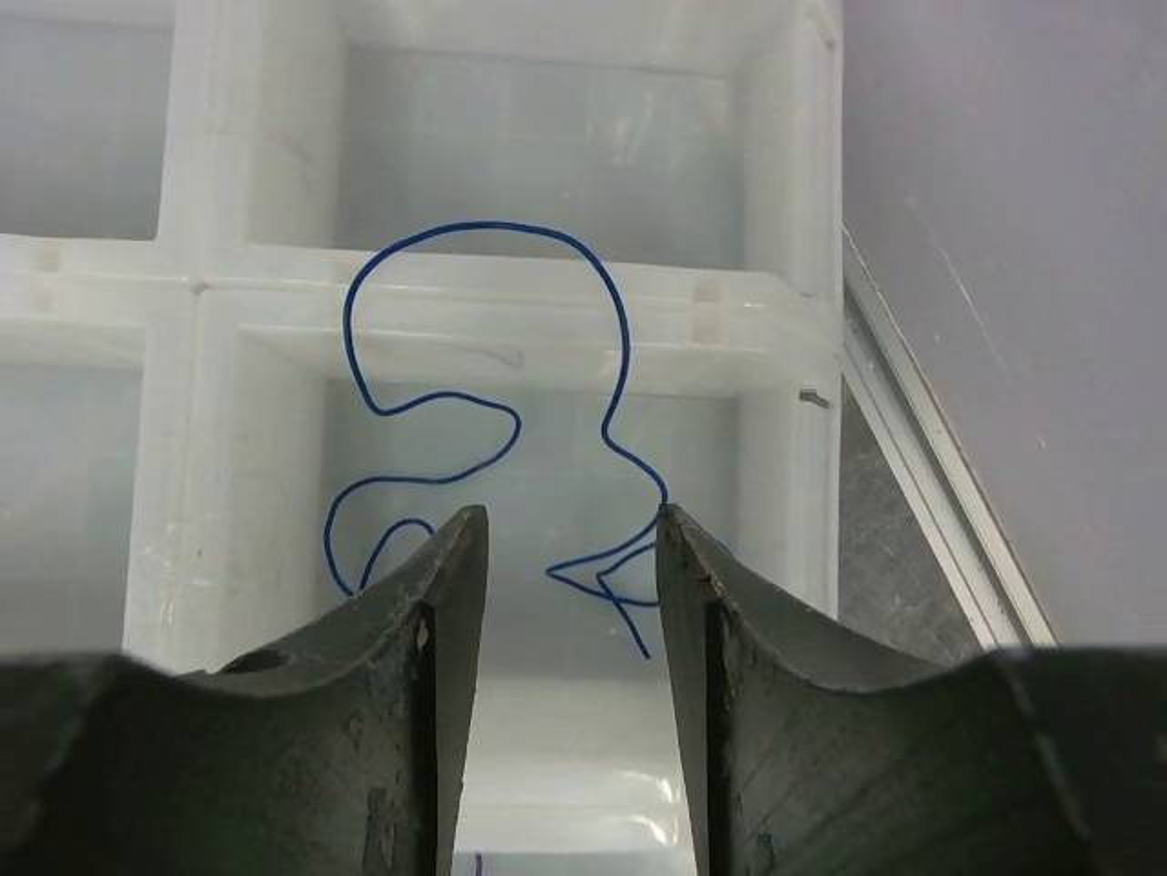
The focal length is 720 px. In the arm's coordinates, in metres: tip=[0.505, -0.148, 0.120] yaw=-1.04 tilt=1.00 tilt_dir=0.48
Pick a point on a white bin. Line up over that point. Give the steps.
White bin: pixel (318, 128)
Going straight down, the gripper lands at: (550, 524)
Offset right in the image: about -0.072 m
Offset up in the image: about 0.124 m
Image right, in the arm's axes = (cos(yaw), sin(yaw)) = (cos(-1.04), sin(-1.04)) = (0.506, -0.862)
Image up, in the arm's axes = (-sin(yaw), cos(yaw)) = (0.862, 0.506)
Move = offset right * image right + offset up * image up = -0.072 * (0.506, -0.862) + 0.124 * (0.862, 0.506) = (0.070, 0.125) m
New position = tip + move = (0.505, -0.148) + (0.070, 0.125) = (0.575, -0.023) m
Length of the move = sqrt(0.070^2 + 0.125^2) = 0.143 m
Lined up before the move (within 0.02 m)? 0.143 >= 0.02, so no
